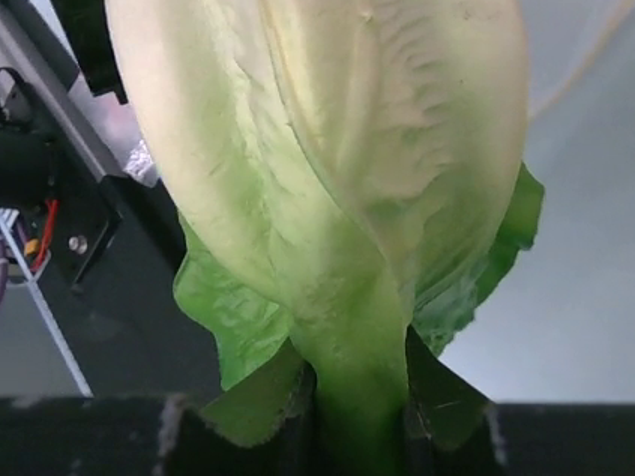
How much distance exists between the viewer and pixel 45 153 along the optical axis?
46.5 centimetres

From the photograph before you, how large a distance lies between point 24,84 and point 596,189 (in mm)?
435

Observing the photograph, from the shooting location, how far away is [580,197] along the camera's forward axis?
259mm

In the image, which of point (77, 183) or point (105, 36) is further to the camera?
point (77, 183)

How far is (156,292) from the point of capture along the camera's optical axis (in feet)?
1.36

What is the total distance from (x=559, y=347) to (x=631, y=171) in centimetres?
8.7

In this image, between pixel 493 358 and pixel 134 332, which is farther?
pixel 134 332

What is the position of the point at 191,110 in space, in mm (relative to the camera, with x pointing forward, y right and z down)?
(110, -24, -25)

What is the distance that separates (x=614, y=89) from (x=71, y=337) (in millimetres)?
427

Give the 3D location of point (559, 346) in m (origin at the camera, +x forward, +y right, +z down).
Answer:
(0.267, 0.113, 0.050)

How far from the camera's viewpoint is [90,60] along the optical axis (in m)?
0.16

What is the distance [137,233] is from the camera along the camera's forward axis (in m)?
0.42

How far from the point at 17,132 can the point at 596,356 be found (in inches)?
17.06

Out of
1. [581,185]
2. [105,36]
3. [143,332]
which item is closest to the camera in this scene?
[105,36]

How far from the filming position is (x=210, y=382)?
388 mm

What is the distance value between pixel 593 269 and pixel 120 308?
32.5cm

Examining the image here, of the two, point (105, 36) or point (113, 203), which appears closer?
point (105, 36)

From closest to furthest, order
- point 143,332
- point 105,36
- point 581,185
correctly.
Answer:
point 105,36, point 581,185, point 143,332

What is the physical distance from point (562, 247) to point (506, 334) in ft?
0.17

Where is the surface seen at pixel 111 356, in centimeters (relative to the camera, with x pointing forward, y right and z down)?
(44.7, -15.2, 8.6)

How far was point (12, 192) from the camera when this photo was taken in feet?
1.48

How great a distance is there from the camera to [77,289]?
1.541 ft

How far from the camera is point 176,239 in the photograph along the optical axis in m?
0.42
